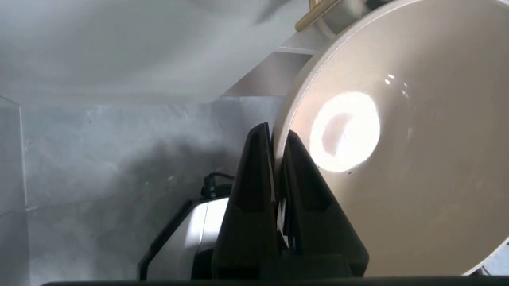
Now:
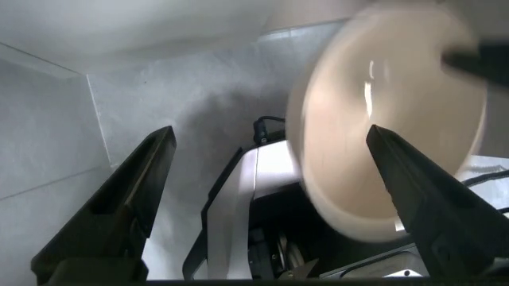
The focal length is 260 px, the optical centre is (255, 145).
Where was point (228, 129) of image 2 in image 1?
[172, 177]
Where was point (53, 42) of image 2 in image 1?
[15, 79]
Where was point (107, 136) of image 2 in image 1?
[31, 174]
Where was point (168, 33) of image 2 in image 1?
[137, 88]
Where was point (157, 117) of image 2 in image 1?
[97, 158]
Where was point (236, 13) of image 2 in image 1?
[205, 83]
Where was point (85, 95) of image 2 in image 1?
[15, 127]
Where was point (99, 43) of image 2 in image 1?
[64, 86]
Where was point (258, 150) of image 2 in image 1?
[207, 204]
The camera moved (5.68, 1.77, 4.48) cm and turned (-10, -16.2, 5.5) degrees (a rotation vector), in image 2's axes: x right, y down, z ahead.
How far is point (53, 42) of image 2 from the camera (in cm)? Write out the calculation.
Same point in image 1: (15, 79)
Lens distortion: small
Without the rotation = (15, 79) rotated by (10, 16.2, -5.5) degrees = (112, 63)
Shift in x = 112 - 53 = 59 px
Pixels from centre = 112 - 255 = -143 px
Depth = (focal length × move right - pixels from centre × move ahead) / shift = (260 × 5.68 - (-143) × 4.48) / 59 = (1476.8 - (-640.64)) / 59 = 2117.44 / 59 = 35.9 cm
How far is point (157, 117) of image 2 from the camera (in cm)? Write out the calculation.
Same point in image 1: (97, 158)
Lens distortion: small
Without the rotation = (97, 158) rotated by (10, 16.2, -5.5) degrees = (184, 124)
Shift in x = 184 - 157 = 27 px
Pixels from centre = 184 - 255 = -71 px
Depth = (focal length × move right - pixels from centre × move ahead) / shift = (260 × 5.68 - (-71) × 4.48) / 27 = (1476.8 - (-318.08)) / 27 = 1794.88 / 27 = 66.5 cm
